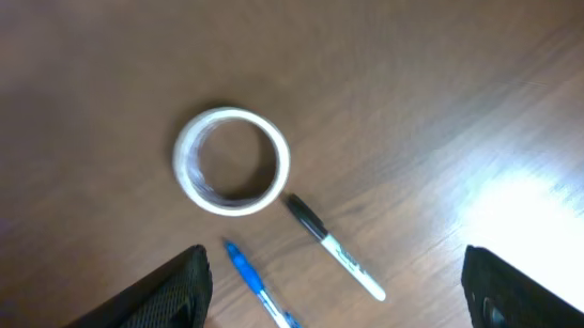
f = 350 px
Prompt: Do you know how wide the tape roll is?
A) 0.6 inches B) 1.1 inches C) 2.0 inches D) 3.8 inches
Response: D

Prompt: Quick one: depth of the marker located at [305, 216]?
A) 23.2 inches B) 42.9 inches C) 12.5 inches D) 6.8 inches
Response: C

